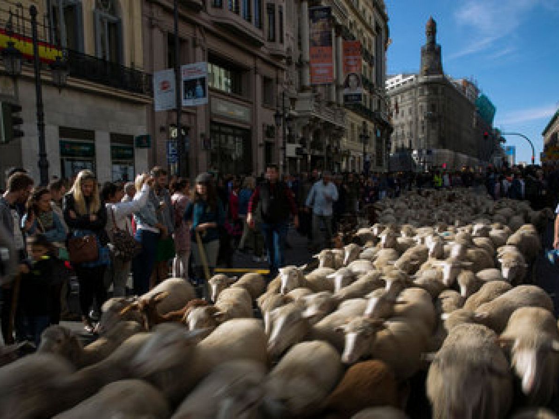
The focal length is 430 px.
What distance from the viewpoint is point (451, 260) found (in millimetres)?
5522

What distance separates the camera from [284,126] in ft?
79.0

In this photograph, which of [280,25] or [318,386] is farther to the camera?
[280,25]

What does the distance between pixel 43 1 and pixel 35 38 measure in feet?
18.3

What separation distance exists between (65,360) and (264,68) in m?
27.0

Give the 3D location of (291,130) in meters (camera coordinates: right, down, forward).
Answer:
(0.89, -5.99, 32.43)

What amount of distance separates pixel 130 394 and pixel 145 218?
3601 mm

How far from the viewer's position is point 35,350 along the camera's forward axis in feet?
13.3

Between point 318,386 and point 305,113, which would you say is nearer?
point 318,386

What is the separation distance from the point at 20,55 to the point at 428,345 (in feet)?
32.8

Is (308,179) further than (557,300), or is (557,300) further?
(308,179)

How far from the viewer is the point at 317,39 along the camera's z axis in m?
28.4

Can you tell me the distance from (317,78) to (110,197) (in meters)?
24.0

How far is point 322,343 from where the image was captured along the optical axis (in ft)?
10.8

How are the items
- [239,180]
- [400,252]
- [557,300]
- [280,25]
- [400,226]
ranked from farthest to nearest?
[280,25] > [239,180] > [400,226] > [400,252] > [557,300]

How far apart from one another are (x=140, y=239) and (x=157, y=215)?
0.45 meters

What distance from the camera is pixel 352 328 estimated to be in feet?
11.1

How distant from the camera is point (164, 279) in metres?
7.00

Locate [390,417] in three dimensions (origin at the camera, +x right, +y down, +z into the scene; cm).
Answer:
(62, 117, 242)

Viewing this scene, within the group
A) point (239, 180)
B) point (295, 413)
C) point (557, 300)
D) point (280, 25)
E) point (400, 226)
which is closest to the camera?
point (295, 413)

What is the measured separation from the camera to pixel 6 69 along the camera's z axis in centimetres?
912

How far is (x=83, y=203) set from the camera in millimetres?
4893

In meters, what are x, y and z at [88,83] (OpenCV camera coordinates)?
(-7.04, -4.64, 15.66)
